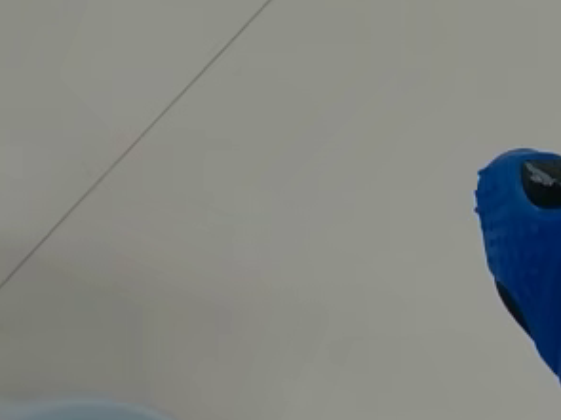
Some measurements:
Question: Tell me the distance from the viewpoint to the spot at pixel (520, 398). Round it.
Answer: 0.30m

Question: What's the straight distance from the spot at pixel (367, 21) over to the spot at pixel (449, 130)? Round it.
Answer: 0.08m

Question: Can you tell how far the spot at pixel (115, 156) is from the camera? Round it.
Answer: 0.35m

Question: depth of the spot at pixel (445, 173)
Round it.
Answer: 0.36m

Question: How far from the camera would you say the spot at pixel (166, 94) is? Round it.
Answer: 0.37m

